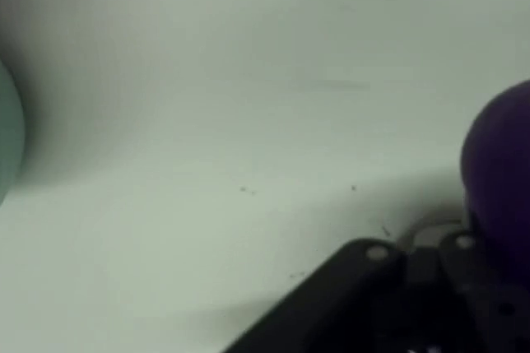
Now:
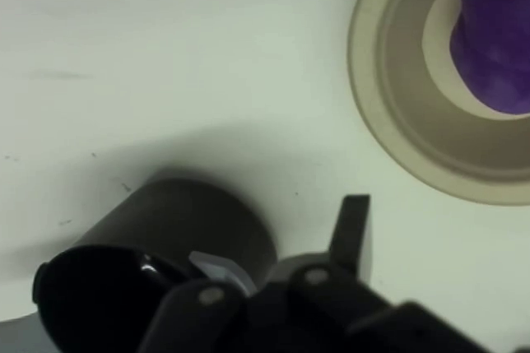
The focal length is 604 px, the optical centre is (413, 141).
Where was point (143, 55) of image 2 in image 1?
[445, 58]
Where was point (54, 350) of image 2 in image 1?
out of view
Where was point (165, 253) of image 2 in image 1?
hidden
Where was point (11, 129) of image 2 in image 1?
[258, 154]
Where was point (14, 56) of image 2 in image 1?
[281, 60]
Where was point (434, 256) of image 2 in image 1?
out of view
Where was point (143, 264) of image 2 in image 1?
hidden
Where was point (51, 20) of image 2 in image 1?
[337, 14]
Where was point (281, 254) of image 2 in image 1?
out of view
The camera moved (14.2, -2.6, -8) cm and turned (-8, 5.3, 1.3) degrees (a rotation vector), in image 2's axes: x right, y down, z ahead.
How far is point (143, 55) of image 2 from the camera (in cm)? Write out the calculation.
Match in image 1: (445, 58)
Lens distortion: small
With the camera's turn undone = (445, 58) rotated by (8, -5.3, -1.3) degrees = (386, -30)
Shift in x = 386 − 143 = 243 px
Pixels from centre = 386 − 413 = -27 px
Depth = (focal length × move right − pixels from centre × move ahead) / shift = (604 × 14.2 − (-27) × (-8)) / 243 = (8576.8 − 216) / 243 = 8360.8 / 243 = 34.4 cm
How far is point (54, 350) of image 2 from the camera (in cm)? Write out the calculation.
Match in image 1: out of view, so can't triangulate
Depth ≈ 35.6 cm
